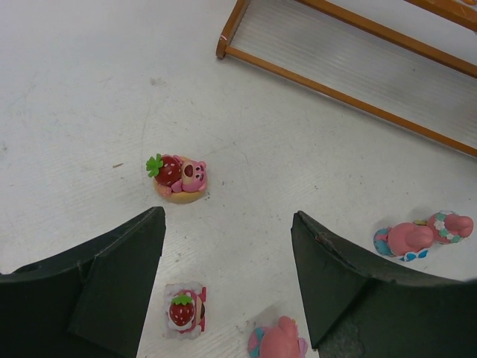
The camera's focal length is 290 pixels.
### With respect to the gripper's fingertips, which is farther: the pink figurine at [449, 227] or the strawberry toy at [162, 167]?
the pink figurine

### Determine if the pink figurine sits right or left of the pink toy at [269, 342] in the picture.
right

### quick one: in the image, would the pink toy at [269, 342] go down or up to get to the pink figurine?
up

